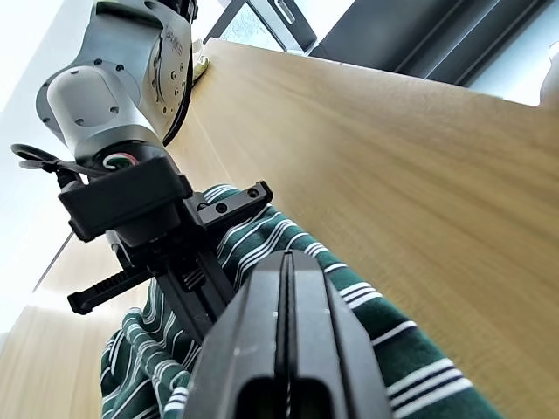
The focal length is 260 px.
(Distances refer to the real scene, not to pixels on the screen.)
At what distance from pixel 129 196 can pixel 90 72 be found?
0.364 feet

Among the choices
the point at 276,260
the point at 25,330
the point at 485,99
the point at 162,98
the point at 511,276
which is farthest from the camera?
the point at 25,330

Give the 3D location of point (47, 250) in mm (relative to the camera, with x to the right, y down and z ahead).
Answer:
(-647, 62, 723)

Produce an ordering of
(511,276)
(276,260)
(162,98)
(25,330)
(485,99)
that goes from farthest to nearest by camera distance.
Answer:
(25,330), (162,98), (485,99), (511,276), (276,260)

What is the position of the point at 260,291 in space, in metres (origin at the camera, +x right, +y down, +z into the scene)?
(-0.006, 0.015, 0.063)

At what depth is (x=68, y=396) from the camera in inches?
11.90

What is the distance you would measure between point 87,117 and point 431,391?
0.656 ft

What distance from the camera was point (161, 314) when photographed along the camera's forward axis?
17.8 cm

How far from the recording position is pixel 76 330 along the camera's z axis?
37.7 centimetres

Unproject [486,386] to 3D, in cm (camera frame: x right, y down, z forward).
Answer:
(6.9, 5.4, 8.9)

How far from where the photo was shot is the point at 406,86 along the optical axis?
17.5 cm

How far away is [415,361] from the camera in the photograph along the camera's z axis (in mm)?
68

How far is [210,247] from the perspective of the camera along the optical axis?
0.501 feet

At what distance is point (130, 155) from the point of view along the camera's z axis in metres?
0.149

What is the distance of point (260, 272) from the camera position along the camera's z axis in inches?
2.72

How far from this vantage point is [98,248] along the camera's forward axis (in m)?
0.489

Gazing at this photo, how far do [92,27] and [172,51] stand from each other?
53 mm

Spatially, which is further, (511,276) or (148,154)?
(148,154)

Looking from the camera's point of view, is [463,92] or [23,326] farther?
[23,326]

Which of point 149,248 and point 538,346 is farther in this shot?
point 149,248

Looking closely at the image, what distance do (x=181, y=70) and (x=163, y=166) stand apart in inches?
6.32

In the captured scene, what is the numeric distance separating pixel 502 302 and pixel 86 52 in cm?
27.0

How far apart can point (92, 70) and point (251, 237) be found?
5.54 inches
